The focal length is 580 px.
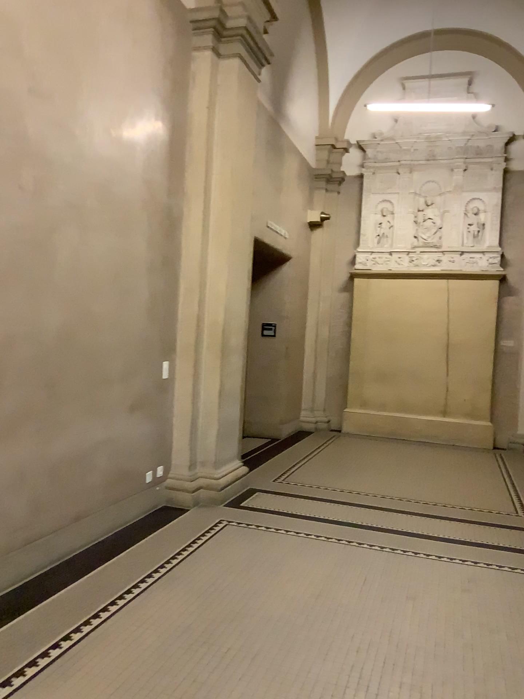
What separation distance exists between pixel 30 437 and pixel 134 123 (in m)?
2.38

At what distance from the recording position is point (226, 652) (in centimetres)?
272

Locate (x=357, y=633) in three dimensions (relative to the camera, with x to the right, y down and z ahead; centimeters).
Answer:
(48, 145, 294)

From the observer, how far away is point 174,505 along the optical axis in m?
4.87

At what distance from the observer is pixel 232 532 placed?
433cm

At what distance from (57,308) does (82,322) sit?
28 centimetres

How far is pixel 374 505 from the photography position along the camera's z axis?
499 centimetres

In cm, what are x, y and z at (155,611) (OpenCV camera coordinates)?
(-57, 139, 306)

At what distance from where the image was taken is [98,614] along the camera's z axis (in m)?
2.98

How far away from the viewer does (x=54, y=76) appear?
3.35m

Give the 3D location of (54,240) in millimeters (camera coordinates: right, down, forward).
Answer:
(-1240, -637, 3453)

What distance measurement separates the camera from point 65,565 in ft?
11.8

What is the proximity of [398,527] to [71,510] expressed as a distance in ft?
8.18

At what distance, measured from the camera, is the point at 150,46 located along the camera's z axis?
14.6ft

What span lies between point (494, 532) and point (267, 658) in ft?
8.53

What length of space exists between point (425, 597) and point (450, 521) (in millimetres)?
1451

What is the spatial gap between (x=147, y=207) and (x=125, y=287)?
71 centimetres

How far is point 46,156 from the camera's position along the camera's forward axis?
10.9 feet

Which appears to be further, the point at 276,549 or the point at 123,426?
the point at 123,426

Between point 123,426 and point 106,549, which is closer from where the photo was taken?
point 106,549
